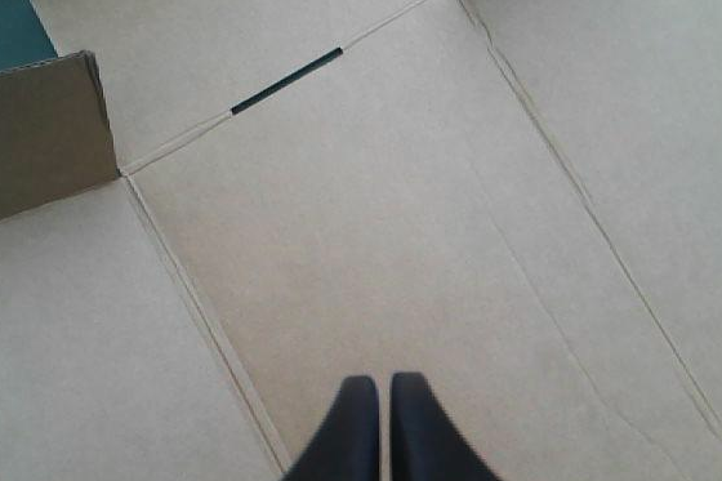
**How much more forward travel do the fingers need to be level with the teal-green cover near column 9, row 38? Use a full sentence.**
The along-axis distance from the fingertips to the teal-green cover near column 9, row 38 works out to 24.3 centimetres.

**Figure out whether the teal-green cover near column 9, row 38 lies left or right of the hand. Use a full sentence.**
The side of the gripper that the teal-green cover near column 9, row 38 is on is the left.

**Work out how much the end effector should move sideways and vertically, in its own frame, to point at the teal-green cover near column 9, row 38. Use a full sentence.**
To line the gripper up with the teal-green cover near column 9, row 38 in its own frame, it should move 18.5 centimetres left and 5.9 centimetres up.

